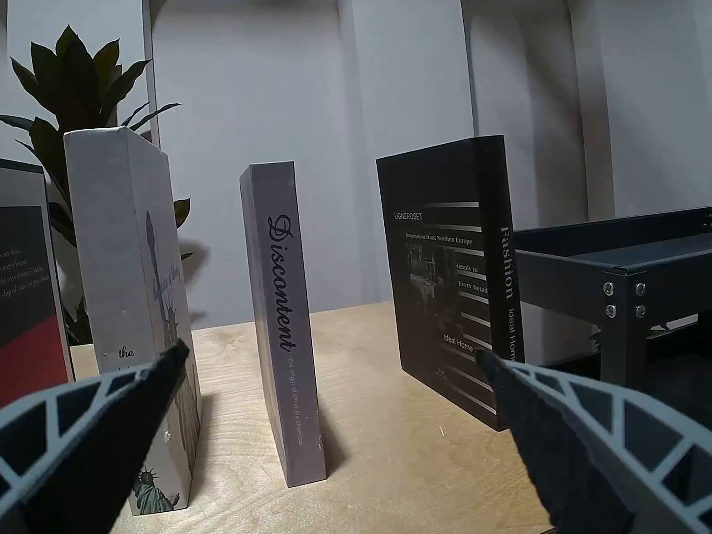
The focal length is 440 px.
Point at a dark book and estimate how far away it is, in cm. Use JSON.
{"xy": [446, 193], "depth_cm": 38.2}
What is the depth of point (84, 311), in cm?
137.3
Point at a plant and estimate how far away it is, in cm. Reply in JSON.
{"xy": [79, 87], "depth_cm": 119.4}
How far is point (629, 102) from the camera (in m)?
2.076
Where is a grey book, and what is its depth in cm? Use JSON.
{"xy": [264, 183], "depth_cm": 29.6}
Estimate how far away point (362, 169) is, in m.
1.813
